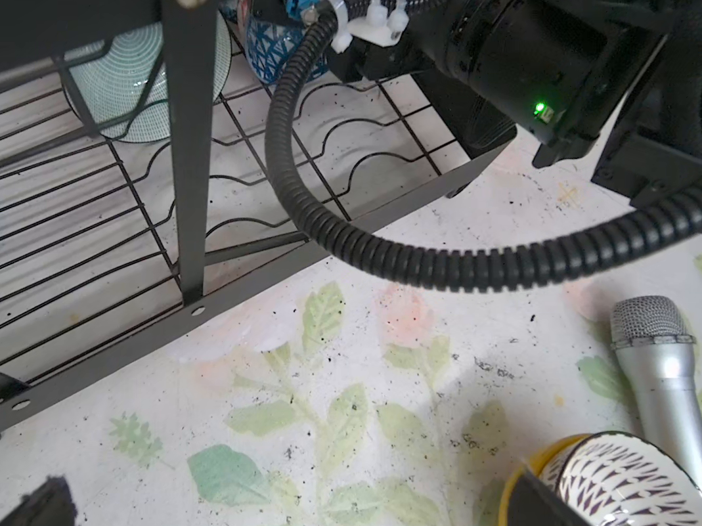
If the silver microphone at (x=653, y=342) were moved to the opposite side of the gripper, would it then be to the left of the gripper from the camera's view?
yes
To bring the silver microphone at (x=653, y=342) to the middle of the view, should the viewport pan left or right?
right
